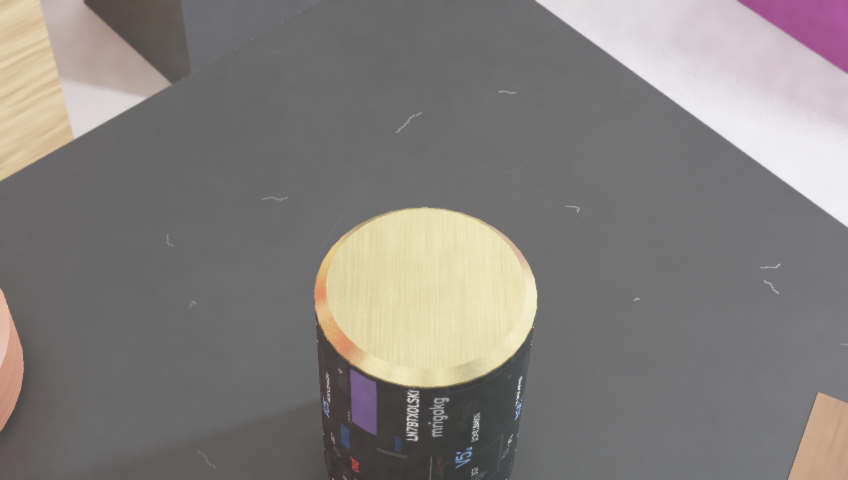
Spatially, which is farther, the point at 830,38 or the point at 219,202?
the point at 830,38

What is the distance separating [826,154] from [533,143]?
1249 mm

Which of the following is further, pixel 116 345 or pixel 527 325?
pixel 116 345

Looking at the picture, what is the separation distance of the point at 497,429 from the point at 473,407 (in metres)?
0.028

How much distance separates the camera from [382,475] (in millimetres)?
489

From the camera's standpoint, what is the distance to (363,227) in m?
0.475

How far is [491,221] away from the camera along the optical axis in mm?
621

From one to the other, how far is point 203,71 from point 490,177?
15.2 centimetres

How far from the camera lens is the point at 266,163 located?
0.639m

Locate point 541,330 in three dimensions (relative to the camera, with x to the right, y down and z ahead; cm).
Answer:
(4.9, 3.8, 58.4)

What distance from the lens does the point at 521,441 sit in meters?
0.550

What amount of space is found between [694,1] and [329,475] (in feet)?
5.170

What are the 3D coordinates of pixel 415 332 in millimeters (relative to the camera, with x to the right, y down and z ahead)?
(-3, 30, 448)

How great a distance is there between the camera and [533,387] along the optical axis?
56.6 centimetres

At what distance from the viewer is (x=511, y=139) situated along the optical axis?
0.652 m

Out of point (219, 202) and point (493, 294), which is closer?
point (493, 294)

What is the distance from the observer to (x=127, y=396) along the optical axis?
1.834 ft

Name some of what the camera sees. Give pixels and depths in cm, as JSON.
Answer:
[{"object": "can", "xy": [423, 348], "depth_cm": 44.4}]
